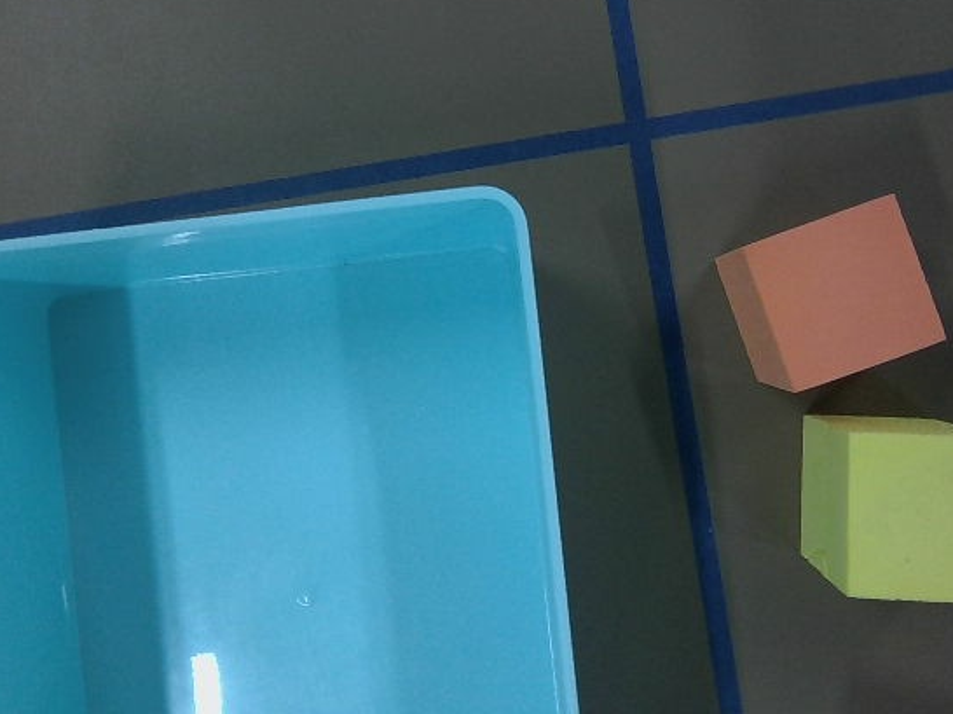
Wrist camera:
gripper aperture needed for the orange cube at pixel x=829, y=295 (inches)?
approx. 3.0 inches
